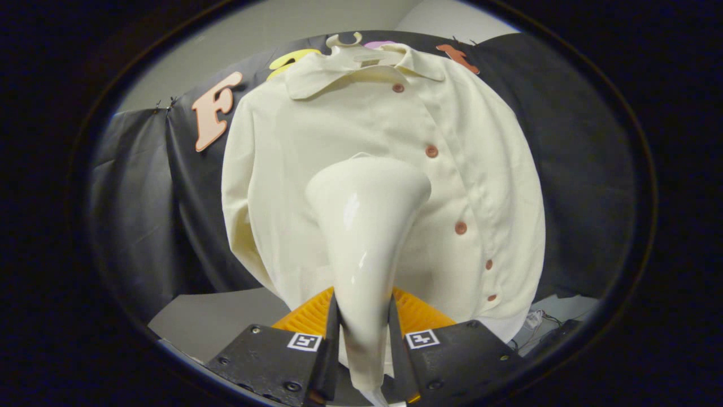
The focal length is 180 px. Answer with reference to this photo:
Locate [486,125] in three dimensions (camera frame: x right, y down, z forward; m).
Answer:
(0.151, -0.122, 0.171)

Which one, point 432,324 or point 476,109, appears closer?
point 432,324

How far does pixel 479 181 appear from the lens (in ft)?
0.580

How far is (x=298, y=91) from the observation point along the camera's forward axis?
14.6 cm

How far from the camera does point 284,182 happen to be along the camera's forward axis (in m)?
0.166

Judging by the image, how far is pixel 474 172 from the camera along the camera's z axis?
0.579ft

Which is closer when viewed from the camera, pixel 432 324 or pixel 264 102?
pixel 432 324

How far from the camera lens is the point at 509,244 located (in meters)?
0.184

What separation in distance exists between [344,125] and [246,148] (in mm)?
114

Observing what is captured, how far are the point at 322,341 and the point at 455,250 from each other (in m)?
0.154

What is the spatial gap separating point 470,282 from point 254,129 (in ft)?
1.012

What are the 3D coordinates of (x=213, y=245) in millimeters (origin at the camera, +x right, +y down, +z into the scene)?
(-535, 140, 479)

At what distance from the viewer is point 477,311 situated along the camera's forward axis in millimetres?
185

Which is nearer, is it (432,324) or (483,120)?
(432,324)

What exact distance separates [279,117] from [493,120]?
26.2 centimetres

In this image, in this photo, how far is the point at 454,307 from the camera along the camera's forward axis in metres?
0.168

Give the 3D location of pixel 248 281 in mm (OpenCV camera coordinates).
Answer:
(-443, 309, 552)

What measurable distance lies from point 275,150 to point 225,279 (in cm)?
67.9

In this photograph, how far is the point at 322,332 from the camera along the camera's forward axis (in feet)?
0.244

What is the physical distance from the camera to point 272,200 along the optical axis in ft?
0.551

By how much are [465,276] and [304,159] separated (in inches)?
8.41
